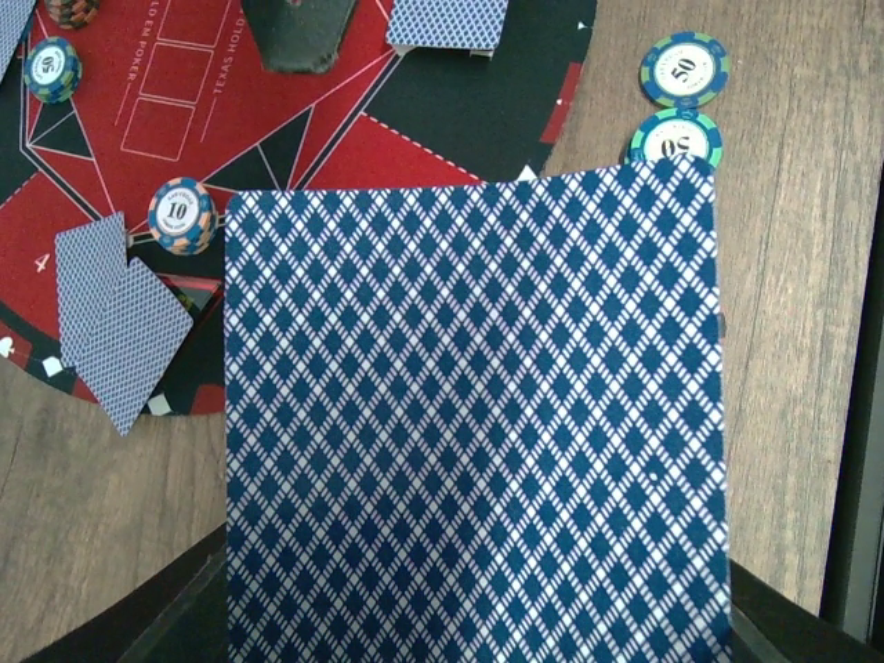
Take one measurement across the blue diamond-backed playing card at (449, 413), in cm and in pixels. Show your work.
Real size ≈ 5.9 cm
Endpoints: (227, 418), (721, 409)
Apparent size = sqrt((721 - 227)^2 + (418 - 409)^2) = 494 px
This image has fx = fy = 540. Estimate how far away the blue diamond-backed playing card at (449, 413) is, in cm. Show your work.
Distance = focal length * real size / apparent size = 540 * 5.9 / 494 = 6.4 cm
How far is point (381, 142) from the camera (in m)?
0.294
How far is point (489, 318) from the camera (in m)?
0.064
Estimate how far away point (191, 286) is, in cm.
30.2
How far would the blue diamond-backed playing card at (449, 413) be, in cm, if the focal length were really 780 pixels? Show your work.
Distance = focal length * real size / apparent size = 780 * 5.9 / 494 = 9.3 cm
